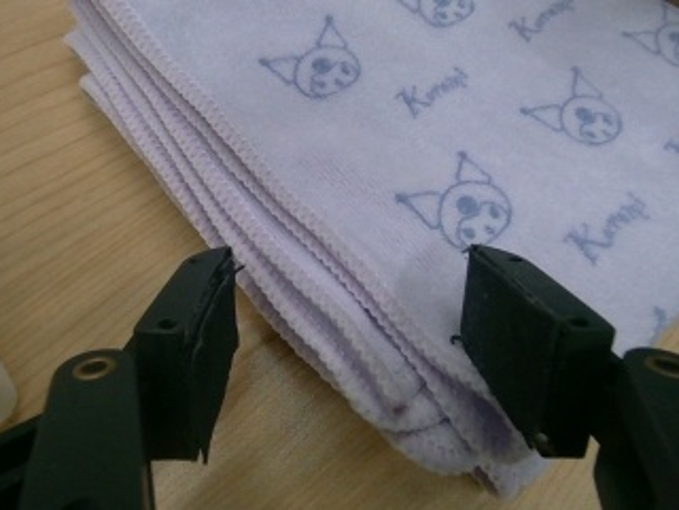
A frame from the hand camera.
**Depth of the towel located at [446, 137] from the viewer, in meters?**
about 0.135 m

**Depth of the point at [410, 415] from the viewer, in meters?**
about 0.089 m

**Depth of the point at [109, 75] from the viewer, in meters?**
about 0.138 m

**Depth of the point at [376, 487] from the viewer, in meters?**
about 0.113 m

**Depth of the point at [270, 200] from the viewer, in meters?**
about 0.117 m

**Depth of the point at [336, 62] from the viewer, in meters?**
about 0.138 m

